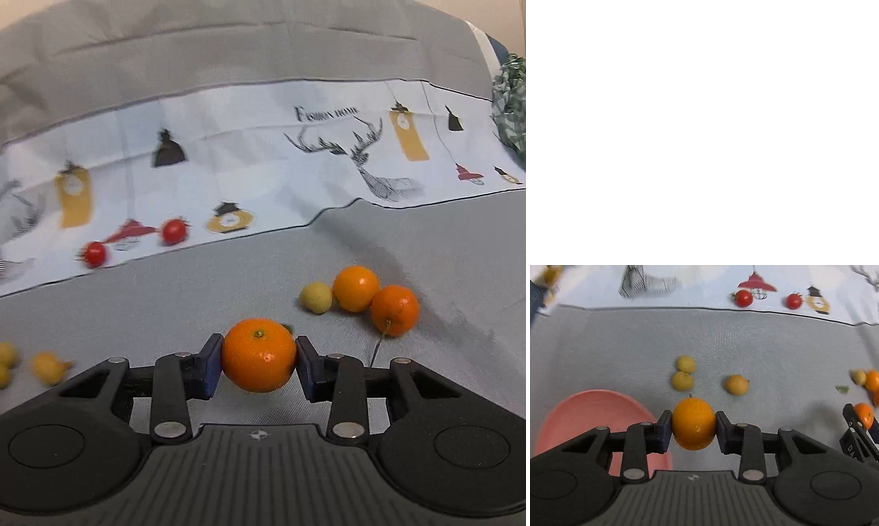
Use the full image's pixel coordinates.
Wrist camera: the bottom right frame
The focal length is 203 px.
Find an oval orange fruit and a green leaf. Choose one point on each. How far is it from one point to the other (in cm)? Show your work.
Oval orange fruit: at (694, 416), depth ≈ 12.9 cm
Green leaf: at (842, 389), depth ≈ 27.7 cm
Gap across the image ≈ 25.0 cm
Depth gap = 27.7 - 12.9 = 14.8 cm
Straight-line distance = √(gap across the image² + depth gap²) = √(25.0² + 14.8²) = 29.1 cm
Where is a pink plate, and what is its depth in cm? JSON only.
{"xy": [591, 410], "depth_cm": 25.3}
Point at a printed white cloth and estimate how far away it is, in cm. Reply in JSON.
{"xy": [708, 274], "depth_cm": 38.0}
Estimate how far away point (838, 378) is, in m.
0.285
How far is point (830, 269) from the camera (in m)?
0.379
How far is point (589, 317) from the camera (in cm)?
34.0
